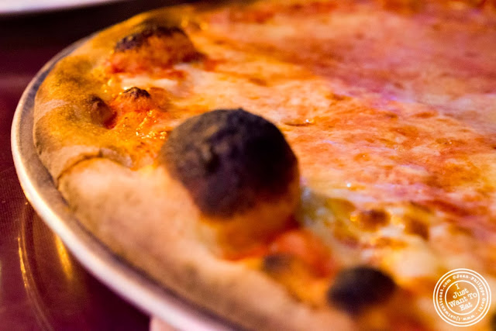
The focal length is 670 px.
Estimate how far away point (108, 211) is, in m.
0.200
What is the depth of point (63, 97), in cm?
26.1
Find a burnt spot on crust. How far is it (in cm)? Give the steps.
Position in the image: (230, 161)
Opposite edges: (160, 152), (297, 170)
Size in the image = √((297 - 160)² + (170 - 152)²) = 138 px
True size ≈ 4.0 cm
Distance from the camera = focal length × true size / size in the image = 670 × 4.0 / 138 = 19.4 cm
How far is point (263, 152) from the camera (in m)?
0.196
